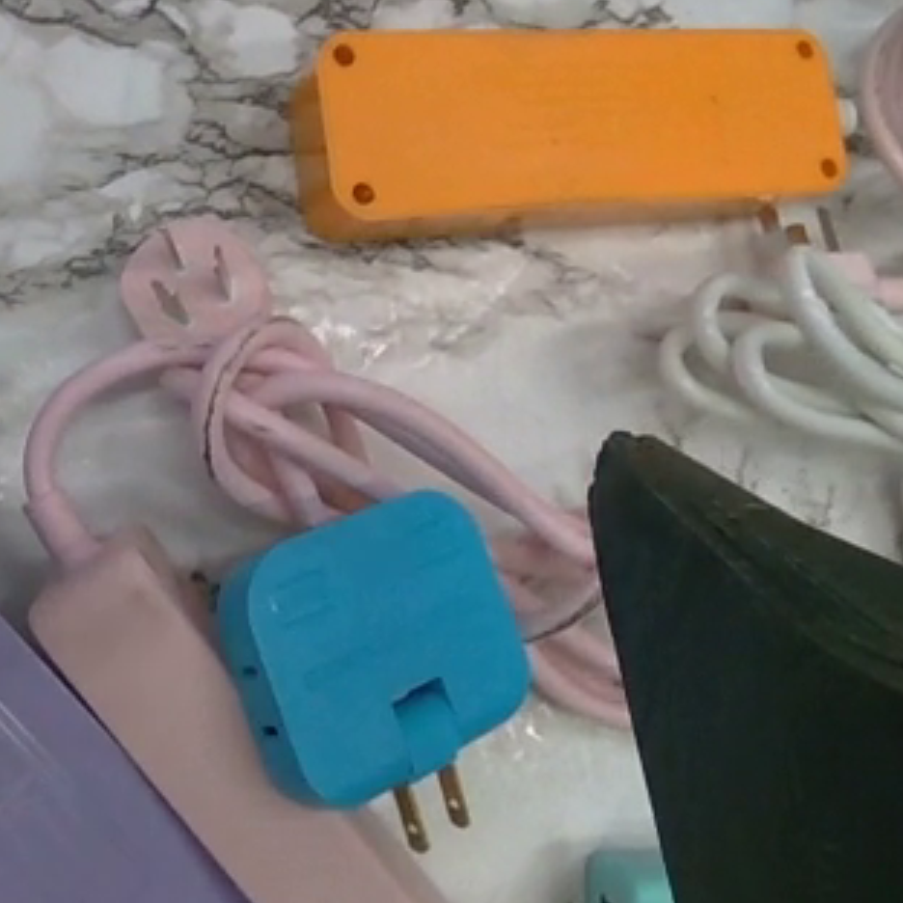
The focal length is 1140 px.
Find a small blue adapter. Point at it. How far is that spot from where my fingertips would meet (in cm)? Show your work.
Where the fingertips would meet: at (265, 463), depth ≈ 14.9 cm
Small blue adapter: at (374, 652), depth ≈ 24.0 cm
Ahead = object depth - fingertip depth = 24.0 - 14.9 = 9.1 cm
Right of the fingertips ≈ 1.9 cm
Down from the fingertips ≈ 5.2 cm
Distance = √(ahead² + right² + down²) = √(9.1² + 1.9² + 5.2²) = 10.7 cm
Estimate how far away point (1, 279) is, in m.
0.286
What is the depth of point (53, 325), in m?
0.288
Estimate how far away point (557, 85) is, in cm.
30.6
